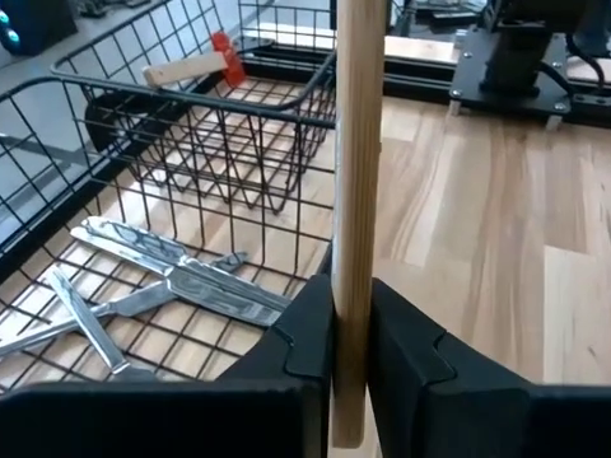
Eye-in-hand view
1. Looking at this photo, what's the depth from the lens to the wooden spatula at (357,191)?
Looks like 79 millimetres.
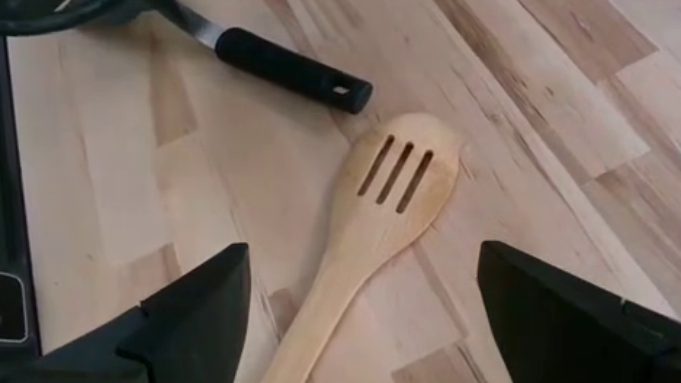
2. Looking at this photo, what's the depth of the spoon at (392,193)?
Looks like 266 millimetres.
